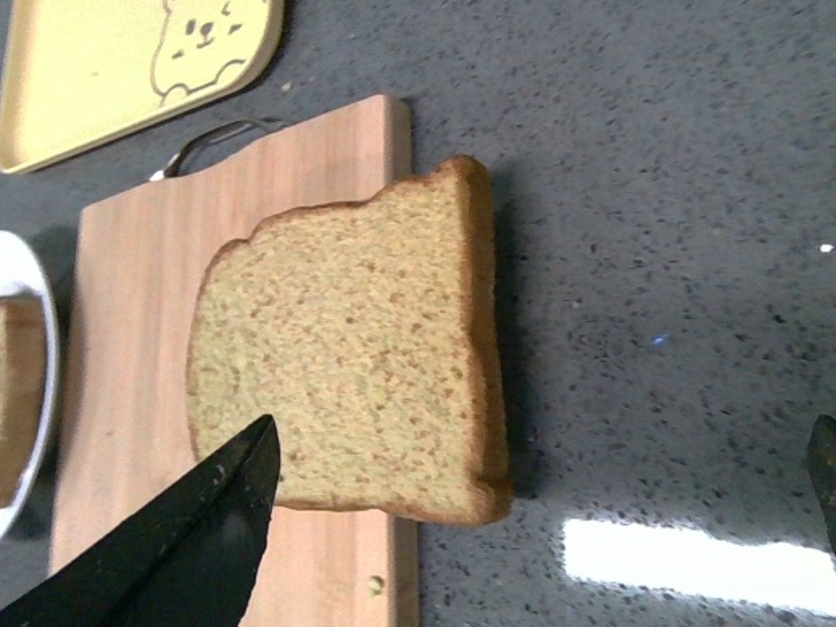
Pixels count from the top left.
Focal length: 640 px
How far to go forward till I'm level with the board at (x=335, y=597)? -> Roughly 6.8 centimeters ahead of the tips.
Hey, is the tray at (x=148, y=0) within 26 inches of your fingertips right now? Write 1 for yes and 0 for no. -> 1
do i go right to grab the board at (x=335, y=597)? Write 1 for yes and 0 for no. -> 0
